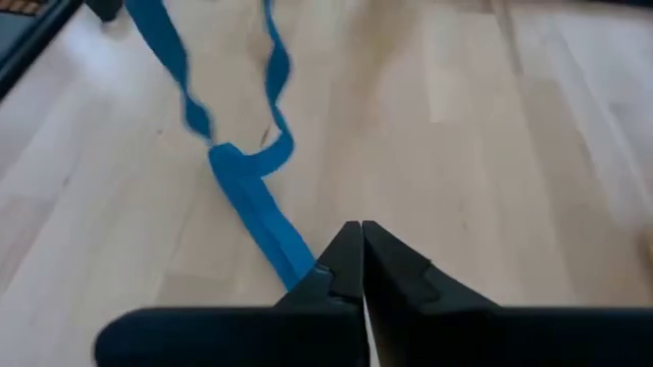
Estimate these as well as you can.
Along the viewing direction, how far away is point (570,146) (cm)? 30.2 centimeters
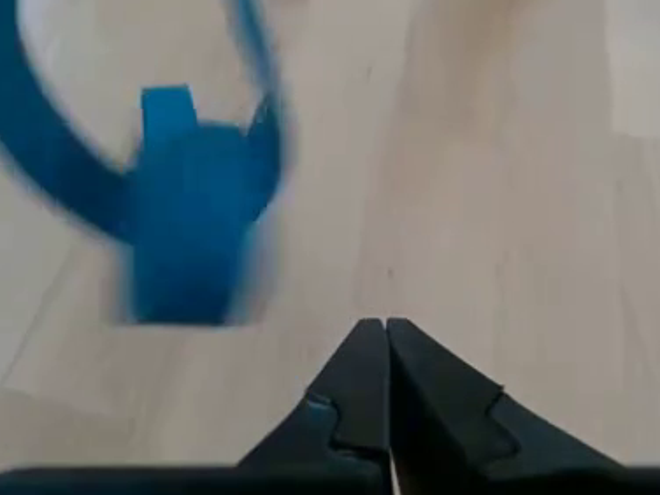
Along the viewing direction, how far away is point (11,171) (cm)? 19.5 centimeters
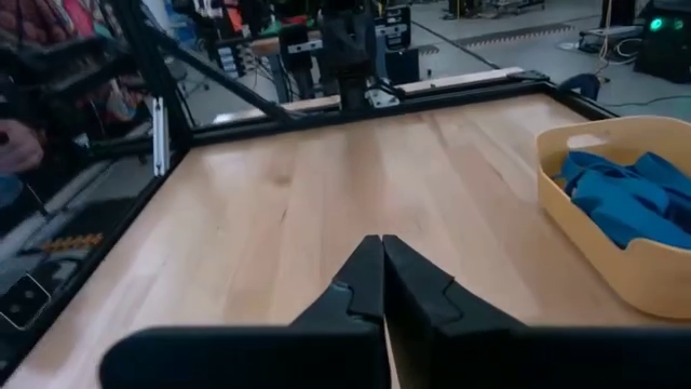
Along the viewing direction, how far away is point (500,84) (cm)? 72.1 centimeters
